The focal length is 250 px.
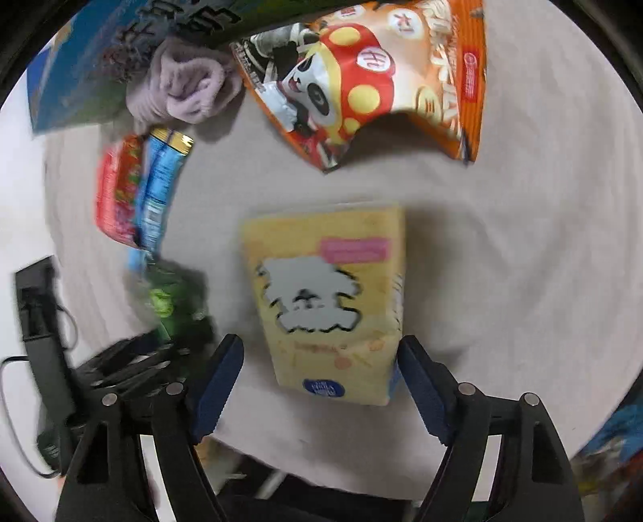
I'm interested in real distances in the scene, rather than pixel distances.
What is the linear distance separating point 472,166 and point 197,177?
13.2 centimetres

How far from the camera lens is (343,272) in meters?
0.10

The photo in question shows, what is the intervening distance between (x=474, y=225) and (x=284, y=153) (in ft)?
0.27

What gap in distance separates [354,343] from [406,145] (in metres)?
0.08

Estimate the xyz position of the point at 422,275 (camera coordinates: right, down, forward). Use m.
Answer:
(0.041, 0.002, 0.094)

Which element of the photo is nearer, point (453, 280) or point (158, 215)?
point (453, 280)

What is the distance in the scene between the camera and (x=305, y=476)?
0.19m

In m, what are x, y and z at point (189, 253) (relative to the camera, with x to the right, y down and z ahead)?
(-0.081, -0.010, 0.138)

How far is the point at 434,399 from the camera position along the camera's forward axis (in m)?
0.07

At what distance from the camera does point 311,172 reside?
0.320 ft

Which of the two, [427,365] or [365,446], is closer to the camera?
[427,365]

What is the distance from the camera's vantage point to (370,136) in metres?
0.09

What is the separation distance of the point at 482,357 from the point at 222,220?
0.15 meters

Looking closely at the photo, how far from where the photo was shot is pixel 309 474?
183mm

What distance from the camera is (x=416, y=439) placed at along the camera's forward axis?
0.12m

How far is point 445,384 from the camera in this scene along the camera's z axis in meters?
0.07

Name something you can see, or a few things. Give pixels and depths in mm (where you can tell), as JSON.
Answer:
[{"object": "blue printed box", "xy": [93, 68]}, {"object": "yellow tissue pack", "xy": [328, 297], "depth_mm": 101}, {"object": "orange panda snack bag", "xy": [373, 80]}]

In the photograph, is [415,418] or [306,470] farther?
[306,470]
